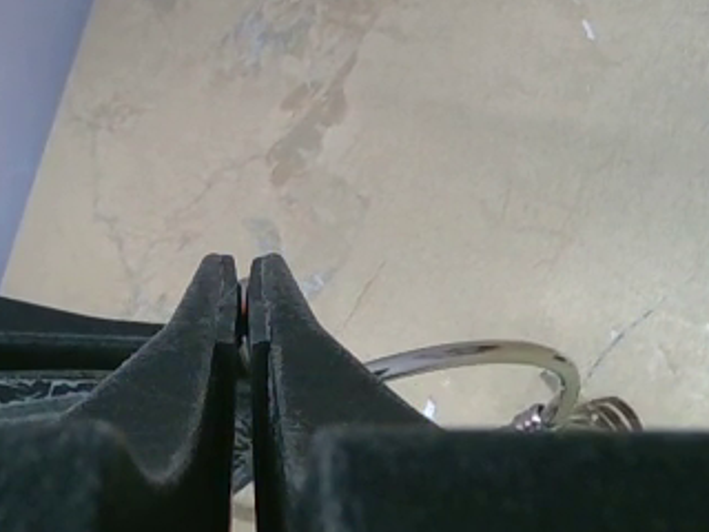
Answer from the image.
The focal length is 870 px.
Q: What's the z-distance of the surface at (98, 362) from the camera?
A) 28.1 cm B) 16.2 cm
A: B) 16.2 cm
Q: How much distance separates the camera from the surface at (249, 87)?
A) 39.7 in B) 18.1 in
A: B) 18.1 in
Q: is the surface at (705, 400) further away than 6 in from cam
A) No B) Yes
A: B) Yes
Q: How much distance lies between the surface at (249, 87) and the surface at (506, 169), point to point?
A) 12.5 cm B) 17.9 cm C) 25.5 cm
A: B) 17.9 cm
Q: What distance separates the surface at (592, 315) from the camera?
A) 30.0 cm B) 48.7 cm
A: A) 30.0 cm
